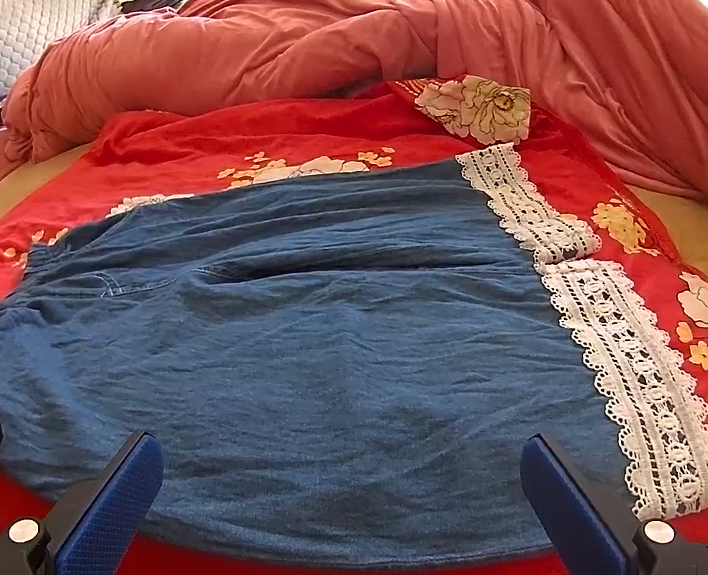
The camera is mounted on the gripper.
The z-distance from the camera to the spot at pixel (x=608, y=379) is 0.209 metres.
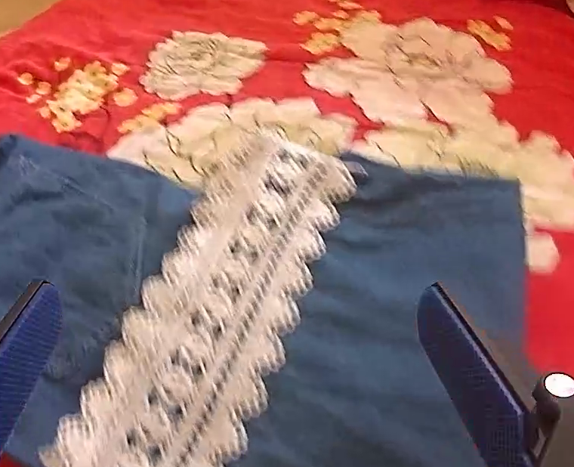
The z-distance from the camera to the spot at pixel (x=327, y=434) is 0.170 metres.
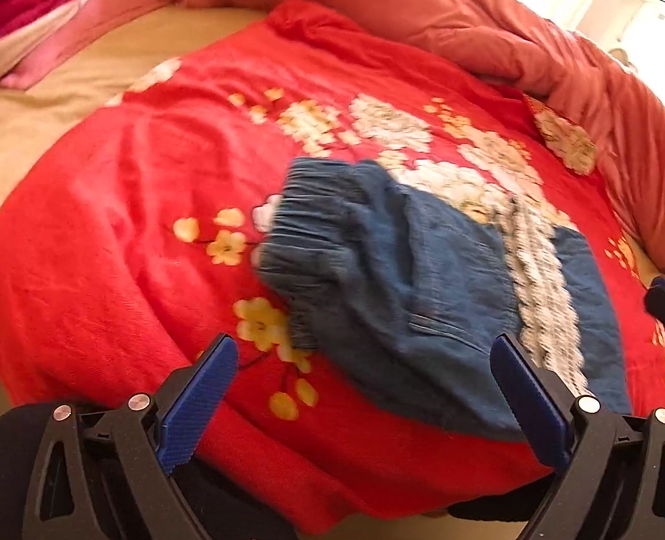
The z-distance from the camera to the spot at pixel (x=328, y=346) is 0.145 metres.
